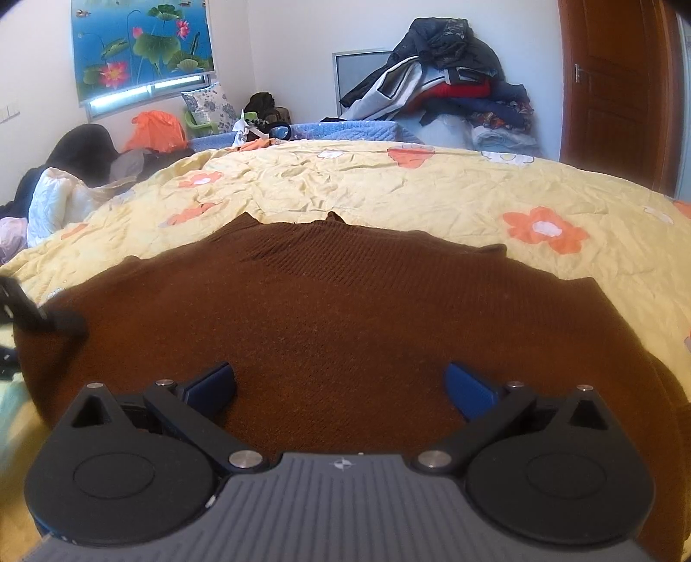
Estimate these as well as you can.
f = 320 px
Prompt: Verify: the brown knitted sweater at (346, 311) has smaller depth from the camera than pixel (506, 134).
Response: Yes

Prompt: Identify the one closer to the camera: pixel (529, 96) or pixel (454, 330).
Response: pixel (454, 330)

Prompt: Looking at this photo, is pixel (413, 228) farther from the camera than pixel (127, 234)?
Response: No

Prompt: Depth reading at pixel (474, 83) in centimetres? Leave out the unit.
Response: 144.4

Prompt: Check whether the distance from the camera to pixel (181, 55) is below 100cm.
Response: No

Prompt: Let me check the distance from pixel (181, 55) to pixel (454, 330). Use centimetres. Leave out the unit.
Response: 281.1

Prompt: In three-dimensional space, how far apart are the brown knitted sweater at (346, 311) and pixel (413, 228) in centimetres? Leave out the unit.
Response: 13.7

